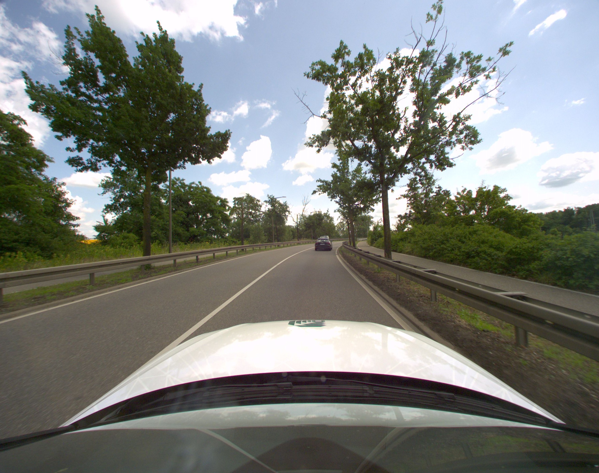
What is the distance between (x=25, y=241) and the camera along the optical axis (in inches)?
576

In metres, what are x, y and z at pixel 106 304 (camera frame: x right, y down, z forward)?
(-4.49, 1.55, 5.10)

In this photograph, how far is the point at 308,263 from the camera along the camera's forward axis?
1249 centimetres

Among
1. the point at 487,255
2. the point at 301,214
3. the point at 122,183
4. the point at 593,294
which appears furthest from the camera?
the point at 301,214

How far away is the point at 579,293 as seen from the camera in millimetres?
4884

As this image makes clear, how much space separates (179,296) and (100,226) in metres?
38.6

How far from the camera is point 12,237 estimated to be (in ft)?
45.0

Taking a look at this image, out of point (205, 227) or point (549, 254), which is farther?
point (205, 227)

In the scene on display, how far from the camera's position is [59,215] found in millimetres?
22016

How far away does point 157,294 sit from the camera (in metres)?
5.96

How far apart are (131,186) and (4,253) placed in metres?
13.9

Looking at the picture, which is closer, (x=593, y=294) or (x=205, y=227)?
(x=593, y=294)

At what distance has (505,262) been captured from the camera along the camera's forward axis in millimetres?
7140

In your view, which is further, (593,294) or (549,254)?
(549,254)

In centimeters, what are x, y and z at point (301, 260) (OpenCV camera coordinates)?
(-15, 160, 1417)

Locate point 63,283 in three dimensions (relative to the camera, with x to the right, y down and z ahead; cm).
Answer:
(-755, 152, 706)

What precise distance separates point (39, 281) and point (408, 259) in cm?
1371

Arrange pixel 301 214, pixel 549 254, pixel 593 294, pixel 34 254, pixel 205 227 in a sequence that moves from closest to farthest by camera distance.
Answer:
pixel 593 294
pixel 549 254
pixel 34 254
pixel 205 227
pixel 301 214

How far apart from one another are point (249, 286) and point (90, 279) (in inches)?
237

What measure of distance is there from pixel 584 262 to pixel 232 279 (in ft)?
31.2

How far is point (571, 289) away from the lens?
521cm

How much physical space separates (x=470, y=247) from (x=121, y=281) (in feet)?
42.0

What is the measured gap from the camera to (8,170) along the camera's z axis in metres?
14.8
